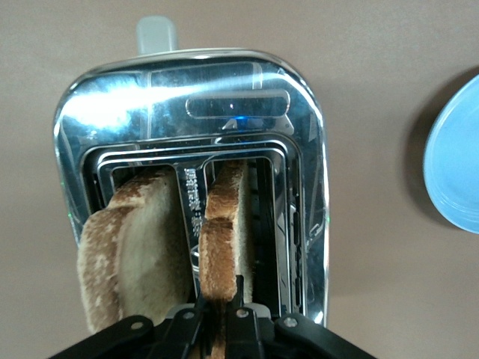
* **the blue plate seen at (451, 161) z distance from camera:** 12.9 inches
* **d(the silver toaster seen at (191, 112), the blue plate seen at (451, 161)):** 12.7 inches
